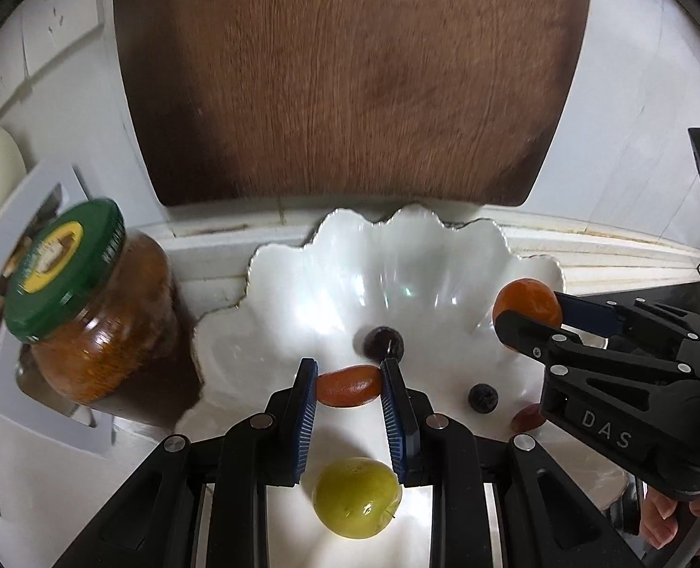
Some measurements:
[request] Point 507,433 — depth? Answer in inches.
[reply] 6.6
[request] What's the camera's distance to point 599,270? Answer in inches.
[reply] 11.5
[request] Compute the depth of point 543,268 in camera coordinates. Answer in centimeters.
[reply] 19.6
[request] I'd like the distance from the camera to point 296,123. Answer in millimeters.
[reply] 140
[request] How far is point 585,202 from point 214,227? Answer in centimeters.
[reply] 37.3
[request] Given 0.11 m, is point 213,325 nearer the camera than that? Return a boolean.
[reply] false
